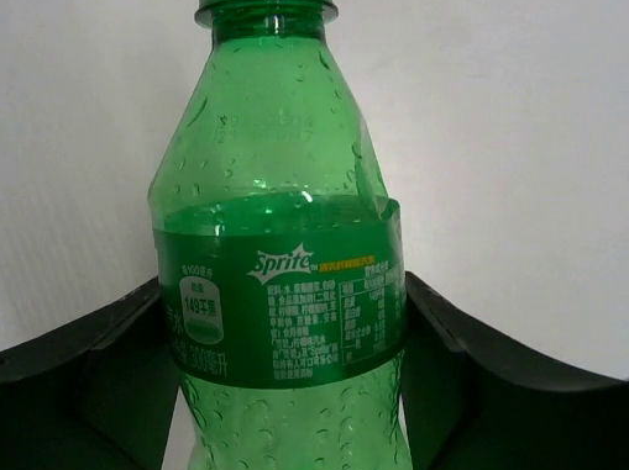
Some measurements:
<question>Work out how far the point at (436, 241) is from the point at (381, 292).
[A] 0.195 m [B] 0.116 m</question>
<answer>A</answer>
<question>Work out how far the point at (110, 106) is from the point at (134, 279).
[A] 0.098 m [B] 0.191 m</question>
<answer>A</answer>
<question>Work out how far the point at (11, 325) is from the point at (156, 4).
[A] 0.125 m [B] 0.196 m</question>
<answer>B</answer>
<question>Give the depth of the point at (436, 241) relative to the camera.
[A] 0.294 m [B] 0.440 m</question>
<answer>A</answer>
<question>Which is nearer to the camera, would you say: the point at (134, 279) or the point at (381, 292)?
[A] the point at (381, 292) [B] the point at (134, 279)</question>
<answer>A</answer>
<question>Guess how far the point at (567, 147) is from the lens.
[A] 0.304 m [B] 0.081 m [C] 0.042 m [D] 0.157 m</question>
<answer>A</answer>
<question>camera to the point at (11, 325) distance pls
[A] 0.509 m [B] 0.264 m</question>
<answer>B</answer>
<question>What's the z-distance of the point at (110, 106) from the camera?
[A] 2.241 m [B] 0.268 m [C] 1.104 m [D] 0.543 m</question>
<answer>B</answer>
